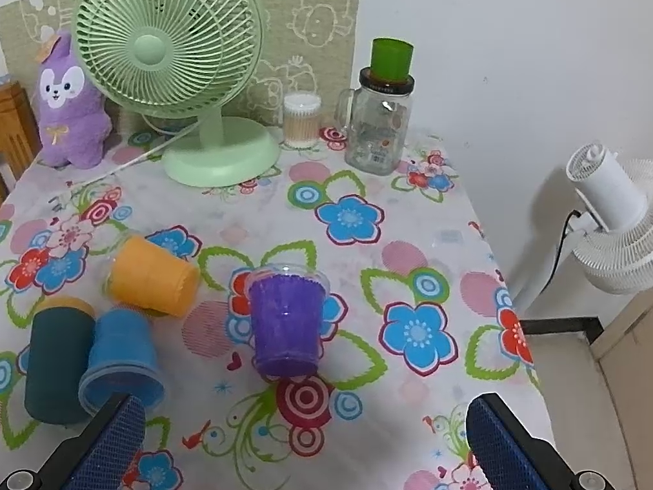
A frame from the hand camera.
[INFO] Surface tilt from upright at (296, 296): 65 degrees
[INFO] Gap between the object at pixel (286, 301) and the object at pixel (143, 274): 57 millimeters
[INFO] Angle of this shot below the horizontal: 45 degrees
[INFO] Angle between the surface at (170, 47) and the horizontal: 89 degrees
